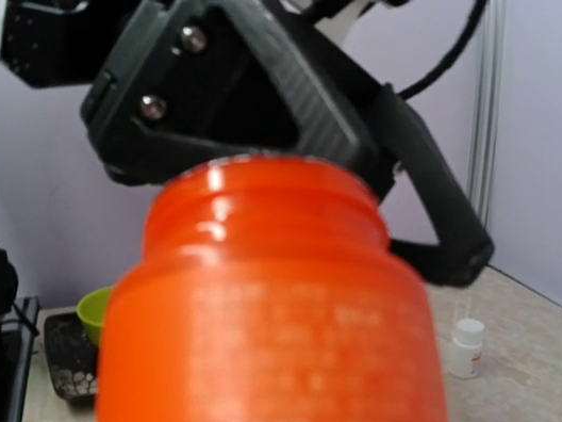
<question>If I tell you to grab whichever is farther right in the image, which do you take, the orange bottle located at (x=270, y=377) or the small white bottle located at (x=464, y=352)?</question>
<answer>The small white bottle</answer>
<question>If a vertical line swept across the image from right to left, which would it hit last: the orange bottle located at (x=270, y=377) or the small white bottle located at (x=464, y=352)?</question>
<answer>The orange bottle</answer>
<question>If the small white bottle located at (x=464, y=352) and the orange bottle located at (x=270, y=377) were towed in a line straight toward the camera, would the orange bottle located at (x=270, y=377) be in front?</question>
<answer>Yes</answer>
